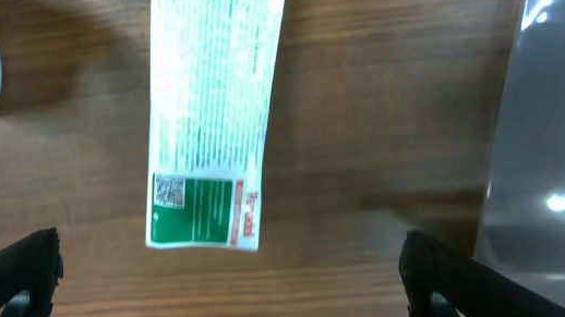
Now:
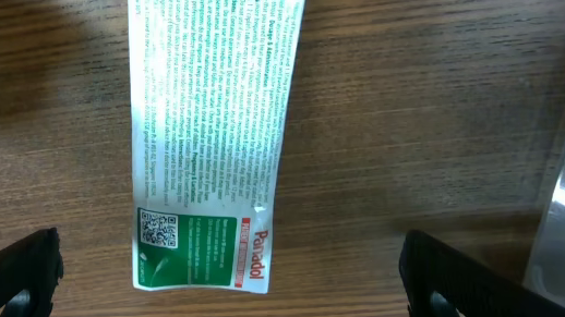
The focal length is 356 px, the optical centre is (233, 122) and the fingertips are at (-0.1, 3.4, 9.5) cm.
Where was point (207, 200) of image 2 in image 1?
[209, 167]
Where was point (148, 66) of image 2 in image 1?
[165, 58]
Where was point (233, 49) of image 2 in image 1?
[230, 47]
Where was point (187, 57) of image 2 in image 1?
[194, 53]
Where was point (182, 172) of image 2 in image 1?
[189, 143]
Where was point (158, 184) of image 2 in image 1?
[170, 153]
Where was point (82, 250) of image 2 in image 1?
[102, 222]
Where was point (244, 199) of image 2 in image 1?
[239, 165]
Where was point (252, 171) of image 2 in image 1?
[244, 142]
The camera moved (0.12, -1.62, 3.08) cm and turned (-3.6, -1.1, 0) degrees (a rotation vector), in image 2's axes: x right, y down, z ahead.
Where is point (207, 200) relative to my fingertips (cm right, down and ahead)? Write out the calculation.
In image 1: (209, 167)
Lens distortion: small
Without the rotation = (209, 167) rotated by (3.6, 1.1, 0) degrees = (216, 144)
Parallax in y = 144 - 200 = -56 px
Pixels from centre = 144 - 122 = 22 px
Depth = (focal length × move down - pixels from centre × move ahead) / parallax = (356 × (-1.62) - 22 × 3.08) / (-56) = (-576.72 - 67.76) / (-56) = -644.48 / (-56) = 11.5 cm
Right of the camera = (x - centre x) × depth / focal length = (207 - 233) × 11.5 / 356 = -0.8 cm
Down from the camera = (y - centre y) × depth / focal length = (200 - 122) × 11.5 / 356 = 2.5 cm
From the fingertips = (right, down, depth) - fingertips = (-0.8, 2.5, 11.5) - (-0.1, 3.4, 9.5) = (-0.7, -0.9, 2.0) cm
If I closed now, would that point be between the fingertips? no
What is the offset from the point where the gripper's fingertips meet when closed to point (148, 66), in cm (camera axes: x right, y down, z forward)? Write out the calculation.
In image 1: (165, 58)
Lens distortion: small
Without the rotation = (165, 58) rotated by (3.6, 1.1, 0) degrees = (171, 35)
Parallax in y = 35 - 66 = -31 px
Pixels from centre = 35 - 122 = -87 px
Depth = (focal length × move down - pixels from centre × move ahead) / parallax = (356 × (-1.62) - (-87) × 3.08) / (-31) = (-576.72 - (-267.96)) / (-31) = -308.76 / (-31) = 10.0 cm
Right of the camera = (x - centre x) × depth / focal length = (148 - 233) × 10.0 / 356 = -2.4 cm
Down from the camera = (y - centre y) × depth / focal length = (66 - 122) × 10.0 / 356 = -1.6 cm
From the fingertips = (right, down, depth) - fingertips = (-2.4, -1.6, 10.0) - (-0.1, 3.4, 9.5) = (-2.3, -5.0, 0.5) cm
If I closed now, would that point be between the fingertips? no
